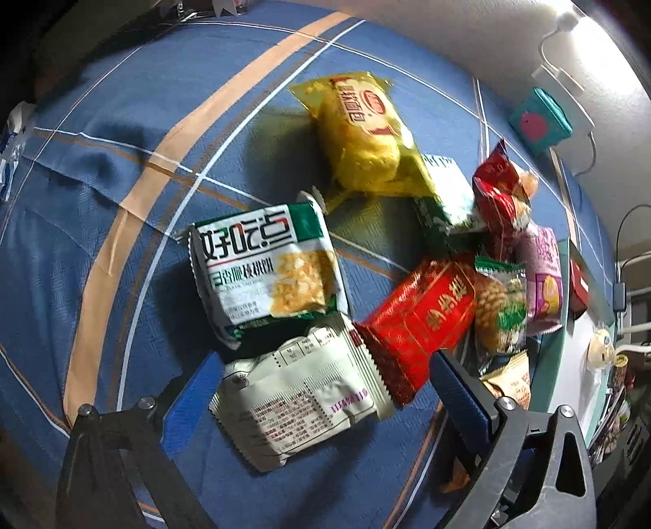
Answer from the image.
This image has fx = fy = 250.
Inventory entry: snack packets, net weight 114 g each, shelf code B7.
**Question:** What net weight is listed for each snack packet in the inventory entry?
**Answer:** 114 g

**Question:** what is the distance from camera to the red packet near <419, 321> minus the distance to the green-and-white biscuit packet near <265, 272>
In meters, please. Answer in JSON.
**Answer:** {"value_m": 0.027}

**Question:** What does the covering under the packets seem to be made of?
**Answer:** Woven fabric

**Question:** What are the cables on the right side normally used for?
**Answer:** They carry electrical power or signals to devices.

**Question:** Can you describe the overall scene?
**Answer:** Several wrapped snack packets in different colours lie on a blue cloth with striped lines. Two dark gripper fingers with blue pads reach in from the bottom. Some cables and a few other small items are on the right side.

